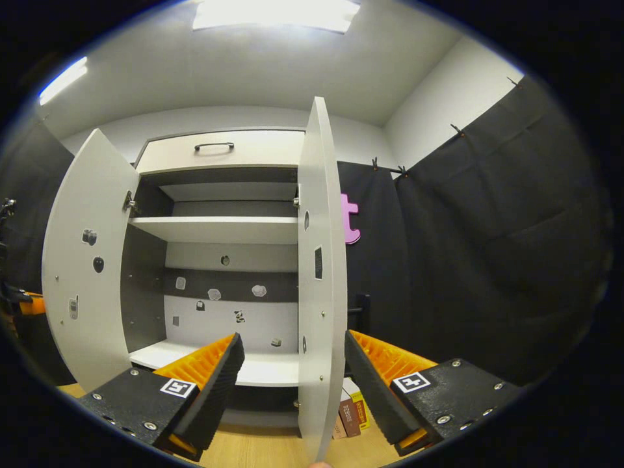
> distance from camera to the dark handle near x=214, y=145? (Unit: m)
0.459m
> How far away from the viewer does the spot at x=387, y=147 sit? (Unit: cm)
213.3cm
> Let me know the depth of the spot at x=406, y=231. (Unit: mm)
1193mm
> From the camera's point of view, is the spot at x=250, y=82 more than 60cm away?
Yep
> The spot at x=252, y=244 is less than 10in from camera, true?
Nope
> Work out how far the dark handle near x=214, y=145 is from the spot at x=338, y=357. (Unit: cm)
56.7cm
